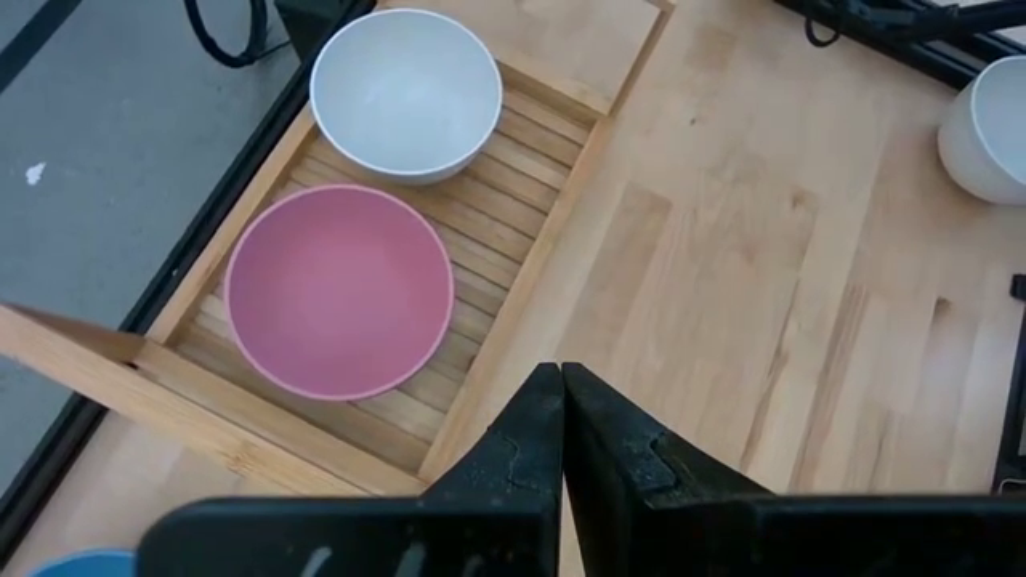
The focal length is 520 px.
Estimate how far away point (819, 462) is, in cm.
46.5
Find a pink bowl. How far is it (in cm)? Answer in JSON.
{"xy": [340, 273], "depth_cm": 39.3}
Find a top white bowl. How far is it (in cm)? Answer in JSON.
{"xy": [404, 80], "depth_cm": 44.4}
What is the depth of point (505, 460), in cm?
6.3
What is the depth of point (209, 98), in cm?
133.6
